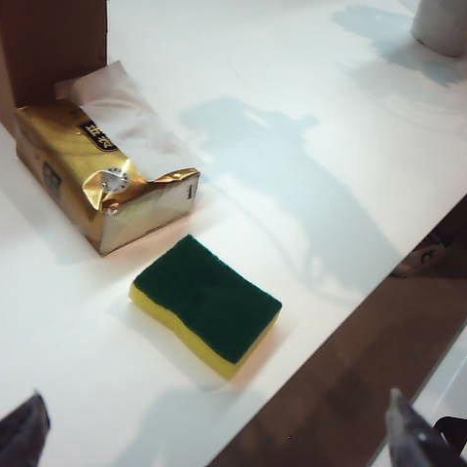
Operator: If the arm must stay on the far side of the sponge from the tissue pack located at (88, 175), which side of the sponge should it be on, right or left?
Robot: right
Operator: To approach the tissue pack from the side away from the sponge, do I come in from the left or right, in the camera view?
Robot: left
